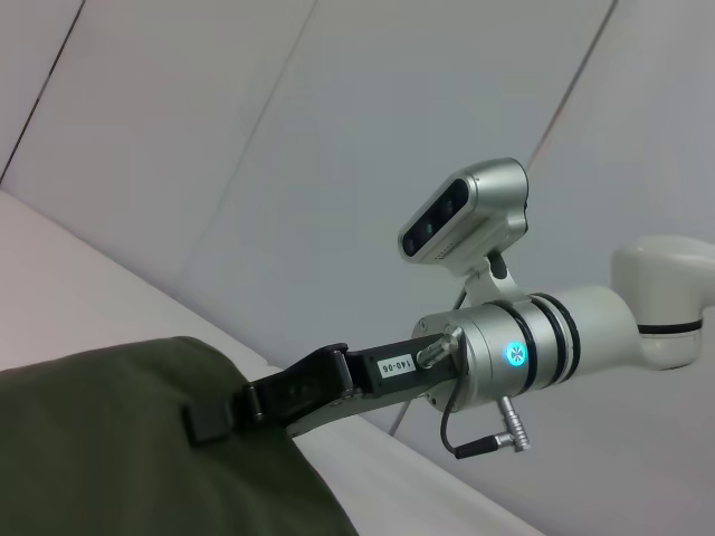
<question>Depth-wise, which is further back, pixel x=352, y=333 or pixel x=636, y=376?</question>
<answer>pixel x=352, y=333</answer>
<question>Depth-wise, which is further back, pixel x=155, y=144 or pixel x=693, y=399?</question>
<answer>pixel x=155, y=144</answer>
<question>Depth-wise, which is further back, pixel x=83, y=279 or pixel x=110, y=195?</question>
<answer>pixel x=110, y=195</answer>
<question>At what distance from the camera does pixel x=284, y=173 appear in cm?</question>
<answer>97.0</answer>
